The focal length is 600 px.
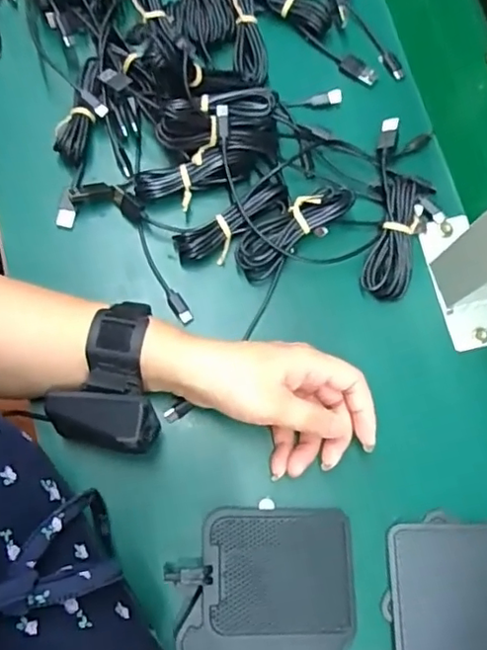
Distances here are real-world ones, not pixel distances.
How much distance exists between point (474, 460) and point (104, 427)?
0.257 meters

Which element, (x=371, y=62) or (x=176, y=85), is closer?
(x=176, y=85)

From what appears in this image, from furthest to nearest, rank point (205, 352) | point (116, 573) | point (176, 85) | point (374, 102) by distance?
point (374, 102)
point (176, 85)
point (205, 352)
point (116, 573)

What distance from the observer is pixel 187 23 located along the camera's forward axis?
18.72 inches

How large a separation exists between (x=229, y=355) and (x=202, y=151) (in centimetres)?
16.8

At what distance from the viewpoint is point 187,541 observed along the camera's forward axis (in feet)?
1.336

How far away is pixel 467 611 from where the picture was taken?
0.395 m

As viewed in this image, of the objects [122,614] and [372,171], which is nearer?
[122,614]

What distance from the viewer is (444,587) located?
40.0cm

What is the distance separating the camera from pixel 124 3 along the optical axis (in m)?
0.494

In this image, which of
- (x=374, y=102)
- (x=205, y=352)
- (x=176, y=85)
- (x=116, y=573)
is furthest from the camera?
(x=374, y=102)

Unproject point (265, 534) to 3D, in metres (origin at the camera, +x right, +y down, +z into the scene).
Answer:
(0.014, 0.140, 0.396)

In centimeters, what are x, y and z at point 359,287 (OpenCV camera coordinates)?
(8.5, -2.7, 44.4)

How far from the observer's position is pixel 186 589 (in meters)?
0.392

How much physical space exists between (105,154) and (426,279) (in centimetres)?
26.3

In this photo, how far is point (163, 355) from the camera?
363mm

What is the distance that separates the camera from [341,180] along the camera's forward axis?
0.465 metres

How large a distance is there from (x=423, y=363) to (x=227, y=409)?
0.164m

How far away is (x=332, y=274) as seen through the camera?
442 mm

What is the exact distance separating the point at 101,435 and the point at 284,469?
0.124 m

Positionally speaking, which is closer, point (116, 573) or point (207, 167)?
point (116, 573)

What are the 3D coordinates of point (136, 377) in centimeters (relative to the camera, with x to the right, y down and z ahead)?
(-6.7, 3.3, 37.0)

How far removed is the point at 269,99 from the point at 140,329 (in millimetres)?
197
